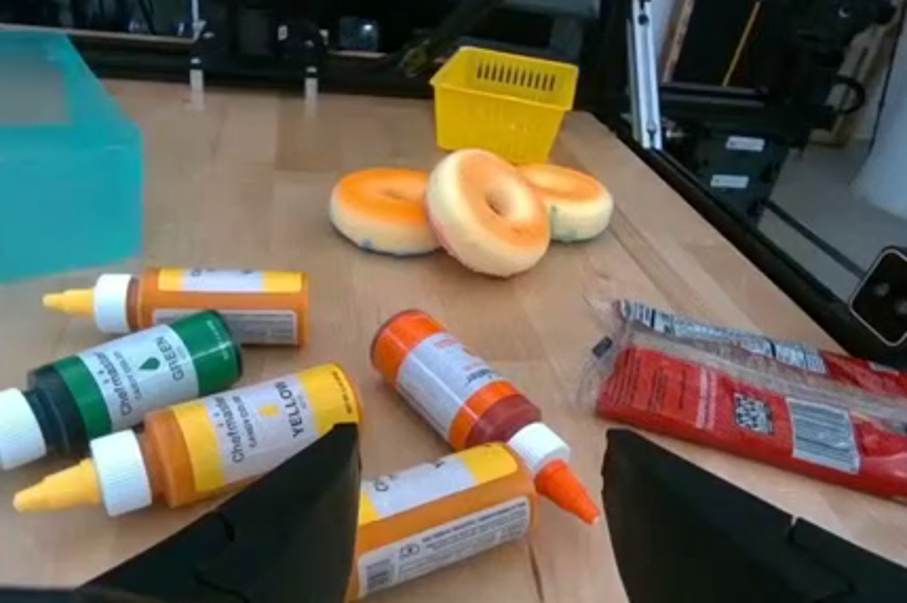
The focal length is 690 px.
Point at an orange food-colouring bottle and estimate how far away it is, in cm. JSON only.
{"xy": [262, 298], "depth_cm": 32.0}
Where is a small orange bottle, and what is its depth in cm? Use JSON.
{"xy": [214, 439], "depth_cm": 24.2}
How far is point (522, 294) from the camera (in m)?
0.404
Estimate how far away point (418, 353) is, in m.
0.297
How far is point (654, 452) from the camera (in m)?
0.095
